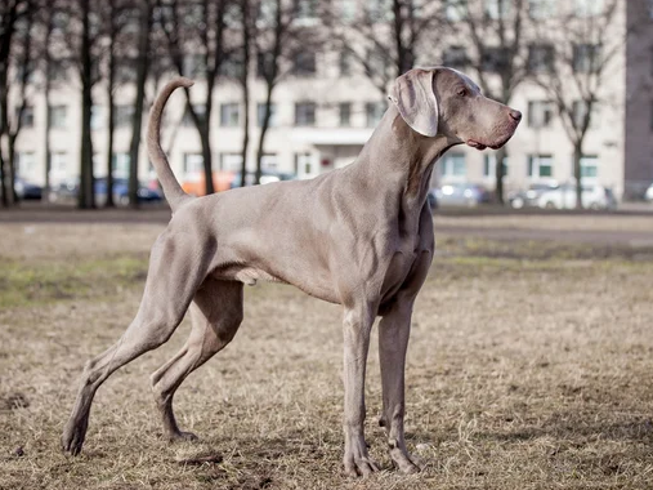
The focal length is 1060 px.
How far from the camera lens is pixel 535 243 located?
21.2m

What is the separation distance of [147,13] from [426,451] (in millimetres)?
30364

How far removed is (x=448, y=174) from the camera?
73025 millimetres

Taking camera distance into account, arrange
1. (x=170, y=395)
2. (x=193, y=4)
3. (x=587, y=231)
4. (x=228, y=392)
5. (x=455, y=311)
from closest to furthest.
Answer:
(x=170, y=395), (x=228, y=392), (x=455, y=311), (x=587, y=231), (x=193, y=4)

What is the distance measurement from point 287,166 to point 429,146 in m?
71.8

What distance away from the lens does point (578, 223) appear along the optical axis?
1214 inches

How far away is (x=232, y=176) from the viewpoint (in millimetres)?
57867

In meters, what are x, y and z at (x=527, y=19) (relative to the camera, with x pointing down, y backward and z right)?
(-10.41, -49.18, 9.31)

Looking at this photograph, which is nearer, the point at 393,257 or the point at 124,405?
the point at 393,257

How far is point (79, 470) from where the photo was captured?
507cm

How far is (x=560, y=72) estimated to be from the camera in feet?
180

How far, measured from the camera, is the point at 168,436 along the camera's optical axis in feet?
18.6

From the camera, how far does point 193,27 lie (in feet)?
114

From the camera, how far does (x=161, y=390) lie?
570 cm

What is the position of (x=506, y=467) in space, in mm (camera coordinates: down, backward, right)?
(1052, -5039, 854)

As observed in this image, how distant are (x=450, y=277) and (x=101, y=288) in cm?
464

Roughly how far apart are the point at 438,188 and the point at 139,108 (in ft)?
88.7

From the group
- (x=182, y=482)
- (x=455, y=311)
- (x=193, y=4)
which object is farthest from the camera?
(x=193, y=4)

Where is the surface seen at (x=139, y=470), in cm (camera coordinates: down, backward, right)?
(106, -504, -88)

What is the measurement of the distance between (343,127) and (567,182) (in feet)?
59.4

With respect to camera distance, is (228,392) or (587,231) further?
(587,231)

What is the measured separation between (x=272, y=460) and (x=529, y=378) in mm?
2761

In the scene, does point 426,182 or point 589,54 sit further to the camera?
point 589,54
